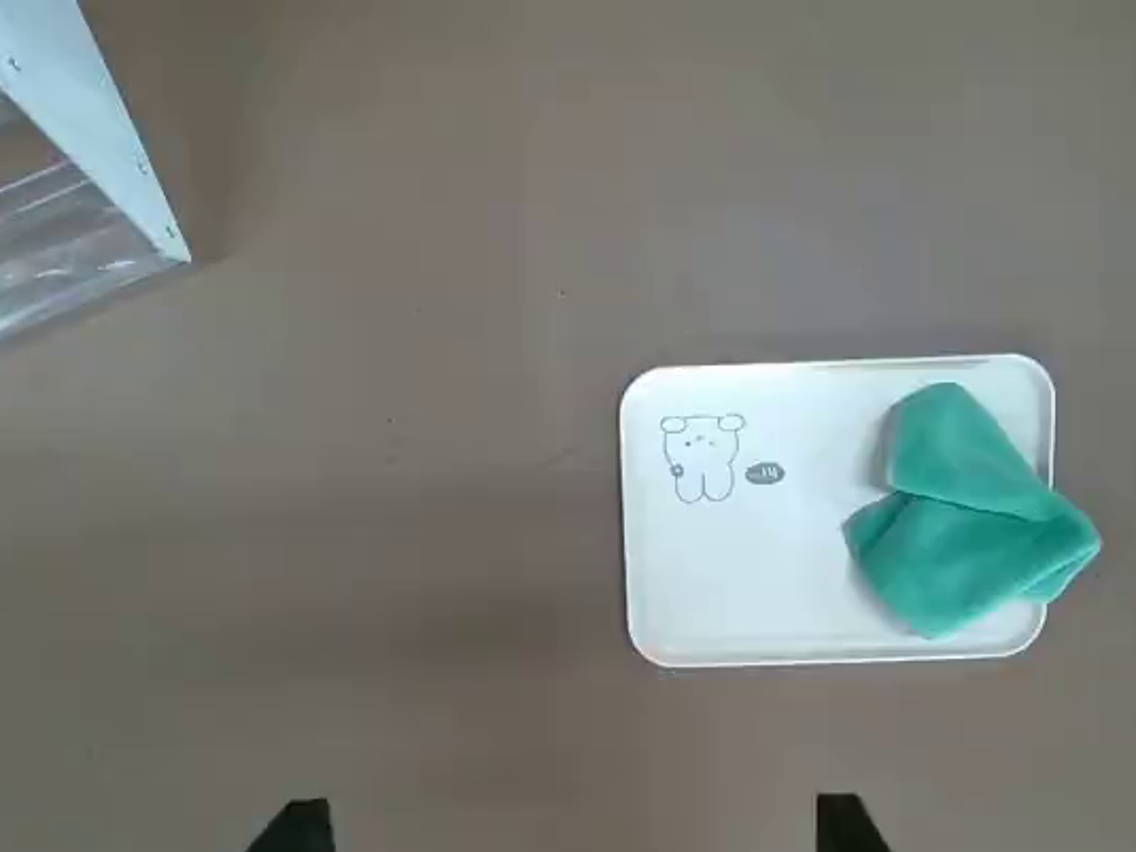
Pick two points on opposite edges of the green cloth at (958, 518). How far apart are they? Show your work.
True span ≈ 13.3 cm
Endpoints: (879, 593), (1023, 458)
Span in pixels = √((1023 - 879)² + (593 - 458)²) = 197 px
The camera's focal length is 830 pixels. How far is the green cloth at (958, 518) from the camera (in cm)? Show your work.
Distance = focal length · true span / span in pixels = 830 · 13.3 / 197 = 56.0 cm
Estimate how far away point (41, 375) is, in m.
0.60
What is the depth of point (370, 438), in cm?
59.8
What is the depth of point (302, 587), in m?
0.62
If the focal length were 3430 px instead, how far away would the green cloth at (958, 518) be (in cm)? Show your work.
Distance = focal length · true span / span in pixels = 3430 · 13.3 / 197 = 231.6 cm
